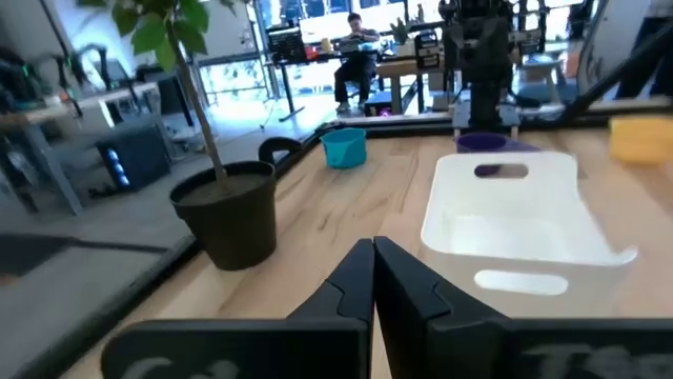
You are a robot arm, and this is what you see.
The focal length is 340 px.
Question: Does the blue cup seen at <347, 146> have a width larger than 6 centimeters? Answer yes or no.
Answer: yes

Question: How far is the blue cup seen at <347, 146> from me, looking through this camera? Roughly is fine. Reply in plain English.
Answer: It's roughly 61 centimeters from the lens.

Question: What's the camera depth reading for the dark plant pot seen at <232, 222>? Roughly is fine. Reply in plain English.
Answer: Maybe 36 centimeters.

